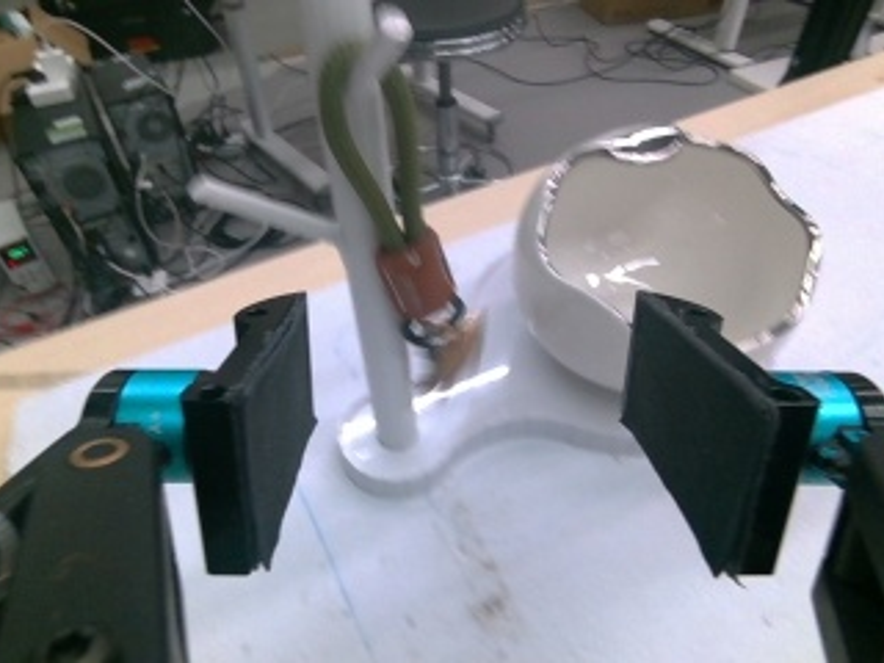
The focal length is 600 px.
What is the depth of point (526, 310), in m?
0.284
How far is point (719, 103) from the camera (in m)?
2.029
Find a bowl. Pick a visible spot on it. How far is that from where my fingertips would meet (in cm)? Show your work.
Where the fingertips would meet: pixel (471, 365), depth: about 11.2 cm
Bowl: pixel (658, 214), depth: about 32.4 cm
Ahead = object depth - fingertip depth = 32.4 - 11.2 = 21.2 cm
Right of the fingertips: about 12.2 cm
Down from the fingertips: about -7.0 cm
Total distance = sqrt(ahead^2 + right^2 + down^2) = sqrt(21.2^2 + 12.2^2 + (-7.0)^2) = 25.4 cm
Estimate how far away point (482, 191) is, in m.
0.493
